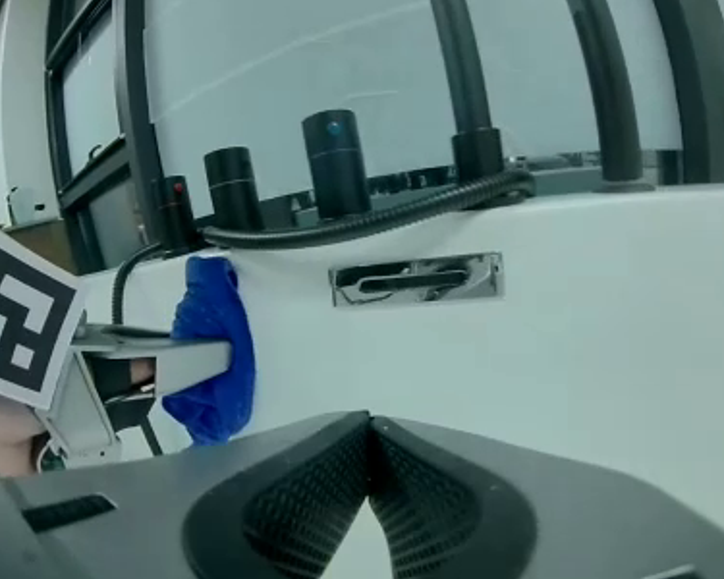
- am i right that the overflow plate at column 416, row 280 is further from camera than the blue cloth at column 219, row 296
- nope
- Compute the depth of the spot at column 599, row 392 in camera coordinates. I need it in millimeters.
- I'd estimate 143 millimeters.
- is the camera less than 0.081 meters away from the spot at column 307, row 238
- nope
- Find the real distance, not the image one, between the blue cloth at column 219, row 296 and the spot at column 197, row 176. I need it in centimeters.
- Roughly 82.9 centimeters.
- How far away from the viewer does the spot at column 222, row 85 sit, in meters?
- Roughly 0.695 meters from the viewpoint.
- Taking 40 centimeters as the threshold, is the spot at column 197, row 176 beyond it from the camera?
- yep
